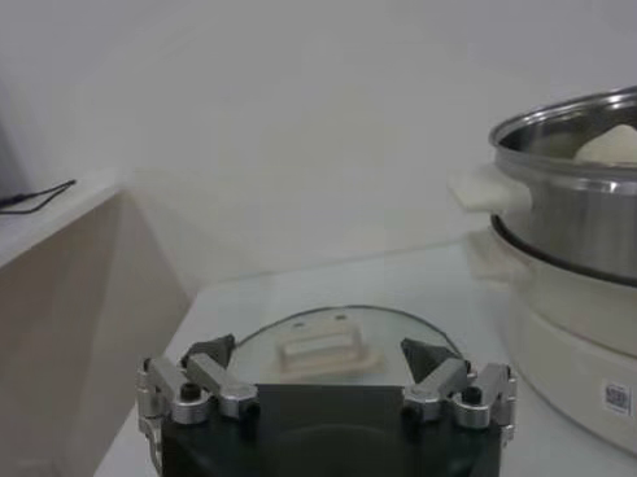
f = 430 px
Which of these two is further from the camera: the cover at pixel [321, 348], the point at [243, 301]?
Of the two, the cover at pixel [321, 348] and the point at [243, 301], the farther is the point at [243, 301].
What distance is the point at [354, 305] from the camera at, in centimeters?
The estimated depth of the point at [354, 305] from the camera is 56.2 cm.
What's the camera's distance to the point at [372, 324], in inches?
The estimated depth of the point at [372, 324] from the camera is 20.3 in.
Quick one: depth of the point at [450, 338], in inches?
The camera sees the point at [450, 338] at a depth of 18.5 in.
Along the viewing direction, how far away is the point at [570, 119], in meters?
The point at [570, 119] sits 0.411 m from the camera.
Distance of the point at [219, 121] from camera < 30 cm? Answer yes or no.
no
